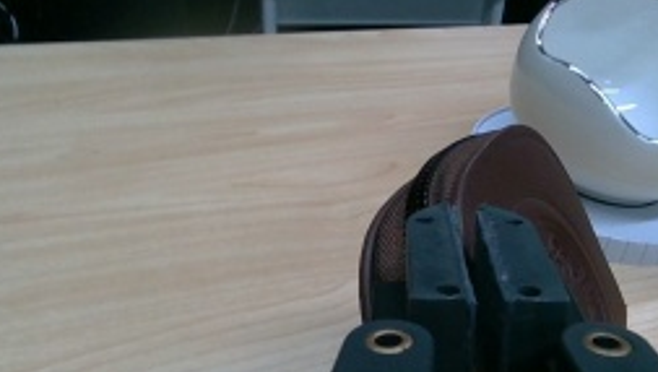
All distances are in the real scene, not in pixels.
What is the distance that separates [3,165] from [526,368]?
33.7cm

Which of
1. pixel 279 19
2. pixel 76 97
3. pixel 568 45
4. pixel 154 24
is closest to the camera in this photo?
pixel 568 45

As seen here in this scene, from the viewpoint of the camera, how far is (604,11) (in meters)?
0.308

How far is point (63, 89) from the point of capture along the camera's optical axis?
1.385ft

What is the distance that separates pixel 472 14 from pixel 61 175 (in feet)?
5.838

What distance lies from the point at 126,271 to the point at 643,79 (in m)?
0.316

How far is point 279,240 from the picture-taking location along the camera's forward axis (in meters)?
0.291

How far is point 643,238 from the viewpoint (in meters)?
0.276

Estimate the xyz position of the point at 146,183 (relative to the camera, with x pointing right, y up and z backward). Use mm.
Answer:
(-99, 1, -330)

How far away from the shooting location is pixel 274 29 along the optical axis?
1731mm

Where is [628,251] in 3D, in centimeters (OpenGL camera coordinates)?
(15.7, -3.4, -27.7)

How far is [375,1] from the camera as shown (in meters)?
1.811

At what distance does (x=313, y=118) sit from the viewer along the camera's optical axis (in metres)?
0.403

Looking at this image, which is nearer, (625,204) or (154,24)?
(625,204)

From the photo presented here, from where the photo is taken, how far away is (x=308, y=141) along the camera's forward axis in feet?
1.231

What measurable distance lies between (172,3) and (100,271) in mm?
1448

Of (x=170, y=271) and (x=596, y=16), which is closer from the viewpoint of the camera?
(x=170, y=271)
